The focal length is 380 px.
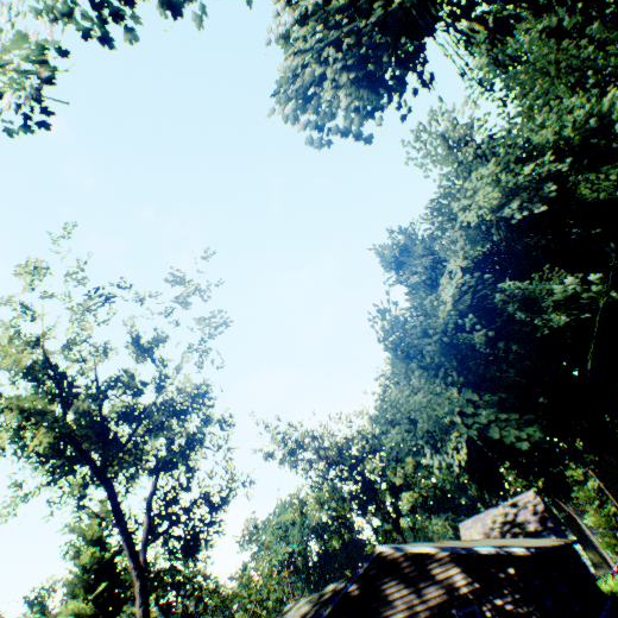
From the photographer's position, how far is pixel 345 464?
148 feet

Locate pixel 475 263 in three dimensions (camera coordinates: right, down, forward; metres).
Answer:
(8.44, -2.41, 19.90)

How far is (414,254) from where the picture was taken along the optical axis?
89.8 feet

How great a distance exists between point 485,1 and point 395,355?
15.8 metres

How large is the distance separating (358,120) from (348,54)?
1273mm

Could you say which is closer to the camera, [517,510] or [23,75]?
[23,75]

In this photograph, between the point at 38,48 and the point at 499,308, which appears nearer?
the point at 38,48

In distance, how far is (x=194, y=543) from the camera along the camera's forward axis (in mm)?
21141

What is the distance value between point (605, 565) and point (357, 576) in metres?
89.9

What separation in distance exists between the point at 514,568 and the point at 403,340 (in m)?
10.6

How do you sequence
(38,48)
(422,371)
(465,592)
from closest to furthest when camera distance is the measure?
1. (38,48)
2. (465,592)
3. (422,371)

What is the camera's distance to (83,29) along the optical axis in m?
6.92

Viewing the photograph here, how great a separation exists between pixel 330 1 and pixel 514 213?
1587 cm

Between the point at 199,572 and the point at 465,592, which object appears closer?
the point at 465,592

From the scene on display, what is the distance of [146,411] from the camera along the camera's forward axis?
725 inches

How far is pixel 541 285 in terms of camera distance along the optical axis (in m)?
17.2

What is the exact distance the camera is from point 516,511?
172 feet

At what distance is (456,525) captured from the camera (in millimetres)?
84237

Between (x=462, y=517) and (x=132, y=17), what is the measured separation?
98.1 m

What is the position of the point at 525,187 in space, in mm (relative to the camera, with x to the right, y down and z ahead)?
(9831, -5628, 17740)

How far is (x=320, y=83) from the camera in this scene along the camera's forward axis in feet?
19.2

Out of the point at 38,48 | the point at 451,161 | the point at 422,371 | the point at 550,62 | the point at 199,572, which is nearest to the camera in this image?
the point at 38,48

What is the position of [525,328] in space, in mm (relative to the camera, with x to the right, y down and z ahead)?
(9968, 829, 18401)
